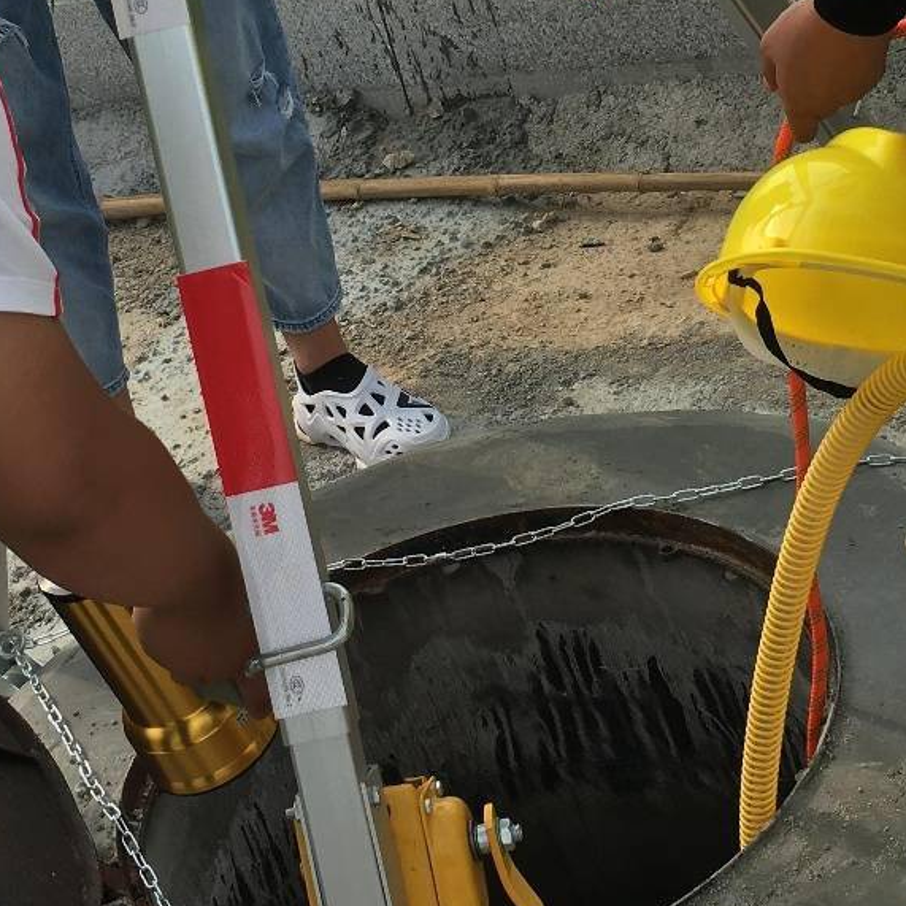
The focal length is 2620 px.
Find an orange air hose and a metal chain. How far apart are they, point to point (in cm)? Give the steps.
Orange air hose: at (802, 472), depth ≈ 225.1 cm
Metal chain: at (687, 502), depth ≈ 249.6 cm
Gap across the image ≈ 9.3 cm
Depth gap = 249.6 - 225.1 = 24.5 cm
Total distance = sqrt(gap across the image^2 + depth gap^2) = sqrt(9.3^2 + 24.5^2) = 26.2 cm
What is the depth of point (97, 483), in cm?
166.9
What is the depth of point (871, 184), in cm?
191.4
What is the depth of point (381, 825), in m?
1.72
